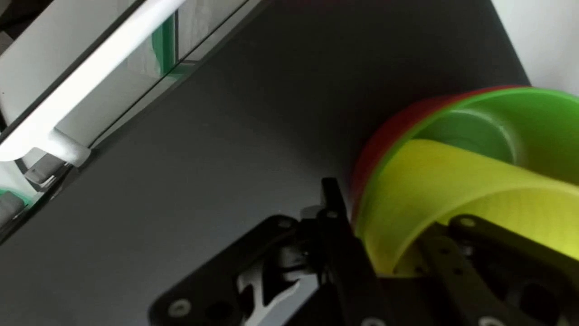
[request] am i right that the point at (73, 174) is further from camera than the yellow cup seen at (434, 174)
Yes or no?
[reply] Yes.
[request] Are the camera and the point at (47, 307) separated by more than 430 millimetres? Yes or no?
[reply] No.
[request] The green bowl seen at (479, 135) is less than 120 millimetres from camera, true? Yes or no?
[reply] No.
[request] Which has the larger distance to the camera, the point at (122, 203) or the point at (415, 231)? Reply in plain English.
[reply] The point at (122, 203) is the more distant one.
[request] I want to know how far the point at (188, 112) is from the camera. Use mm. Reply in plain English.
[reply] About 169 millimetres.
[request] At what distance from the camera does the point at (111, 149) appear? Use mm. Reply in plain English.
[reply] Roughly 173 millimetres from the viewpoint.
